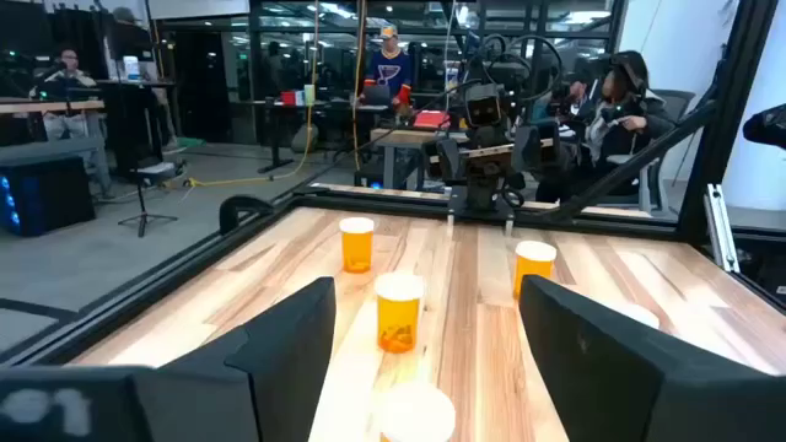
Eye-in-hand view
(1) How far to the side of the end effector does the round white cap located at (397, 286) lie?
Solution: 10 millimeters left
(2) What is the projected distance from the fingertips to the round white cap located at (397, 286) along the approach direction?
[a] 238 millimeters [b] 141 millimeters [c] 83 millimeters
Solution: [a] 238 millimeters
